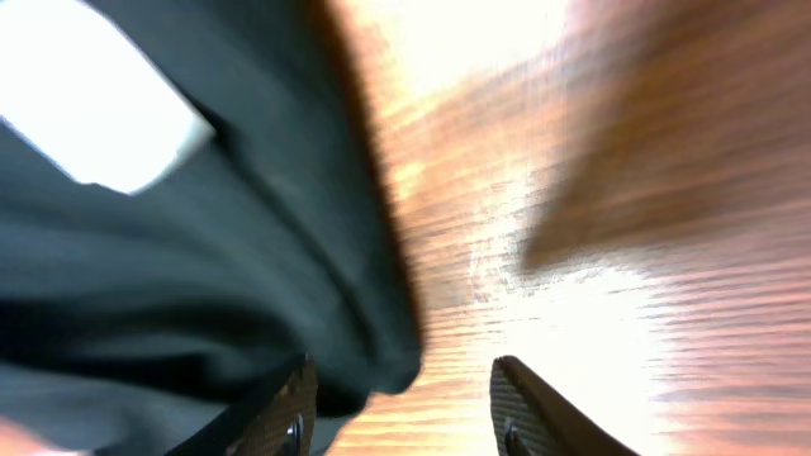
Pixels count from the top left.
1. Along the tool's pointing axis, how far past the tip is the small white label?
Roughly 3.4 cm ahead of the tips.
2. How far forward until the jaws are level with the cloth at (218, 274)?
Approx. 4.2 cm.
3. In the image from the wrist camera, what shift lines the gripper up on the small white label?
7.9 cm to the left and 5.6 cm up should do it.
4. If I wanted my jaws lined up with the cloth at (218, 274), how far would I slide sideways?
Something like 6.0 cm to the left.
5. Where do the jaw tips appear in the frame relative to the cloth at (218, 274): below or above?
In the frame, the jaw tips are below the cloth at (218, 274).
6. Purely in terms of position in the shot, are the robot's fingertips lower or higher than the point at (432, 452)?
The robot's fingertips are higher in the shot.
